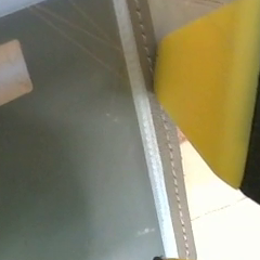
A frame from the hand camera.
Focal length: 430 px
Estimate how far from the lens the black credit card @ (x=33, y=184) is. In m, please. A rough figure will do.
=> 0.09 m.
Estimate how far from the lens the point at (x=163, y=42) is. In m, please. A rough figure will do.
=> 0.10 m.
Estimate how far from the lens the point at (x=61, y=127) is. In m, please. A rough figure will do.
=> 0.09 m.
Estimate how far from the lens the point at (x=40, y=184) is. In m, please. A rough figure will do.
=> 0.09 m.
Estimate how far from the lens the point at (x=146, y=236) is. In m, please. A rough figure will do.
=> 0.12 m.
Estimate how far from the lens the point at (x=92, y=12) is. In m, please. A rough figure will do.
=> 0.09 m.
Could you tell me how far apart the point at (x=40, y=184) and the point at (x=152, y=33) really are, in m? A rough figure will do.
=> 0.05 m.
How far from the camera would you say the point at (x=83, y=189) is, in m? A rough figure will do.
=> 0.10 m.
